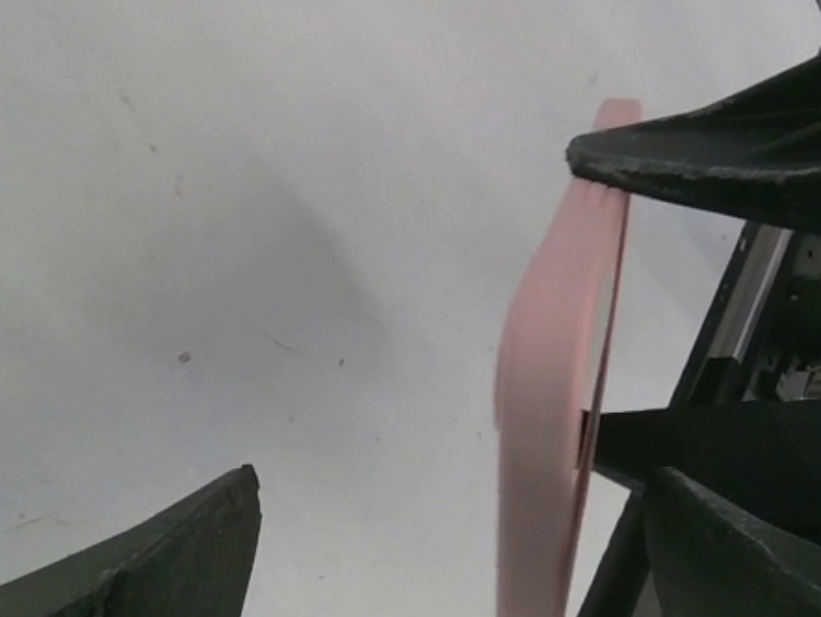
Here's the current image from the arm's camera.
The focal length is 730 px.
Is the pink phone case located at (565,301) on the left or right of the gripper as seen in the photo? right
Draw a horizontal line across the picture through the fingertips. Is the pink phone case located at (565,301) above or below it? above
